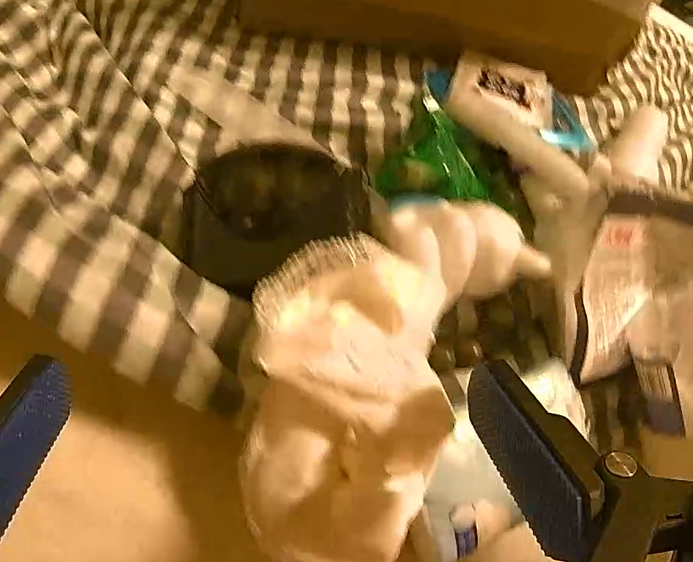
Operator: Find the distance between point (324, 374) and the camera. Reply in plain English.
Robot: About 11.8 centimeters from the camera.
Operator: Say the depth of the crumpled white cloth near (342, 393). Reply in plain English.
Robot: Maybe 12.0 centimeters.
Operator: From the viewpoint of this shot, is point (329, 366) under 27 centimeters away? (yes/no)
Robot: yes
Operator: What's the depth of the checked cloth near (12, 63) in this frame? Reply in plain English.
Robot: Roughly 18.5 centimeters.
